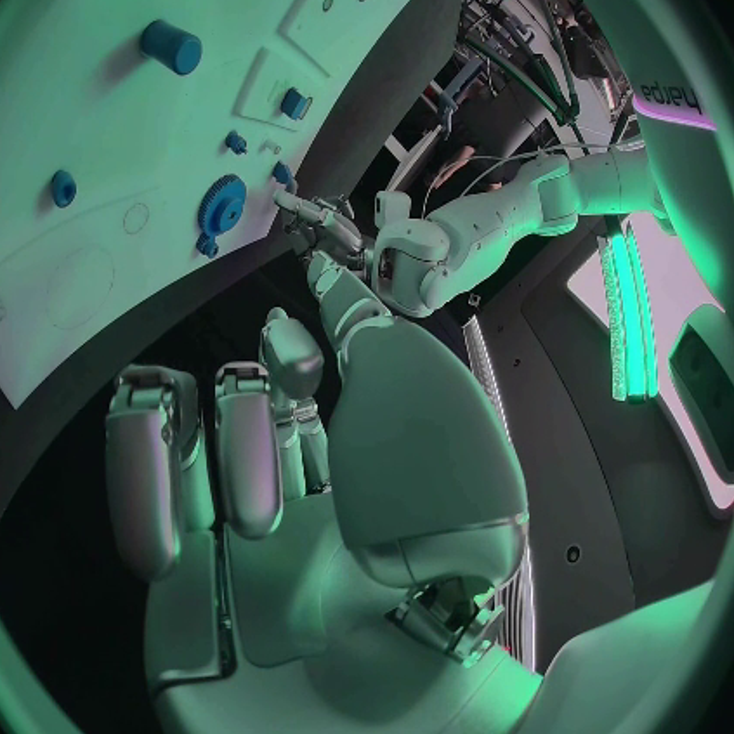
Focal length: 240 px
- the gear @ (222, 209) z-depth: 18.2cm
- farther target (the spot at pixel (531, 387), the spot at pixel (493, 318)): the spot at pixel (493, 318)
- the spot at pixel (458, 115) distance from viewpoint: 107.5cm
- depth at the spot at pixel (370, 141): 46.9cm
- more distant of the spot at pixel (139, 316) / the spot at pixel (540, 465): the spot at pixel (540, 465)
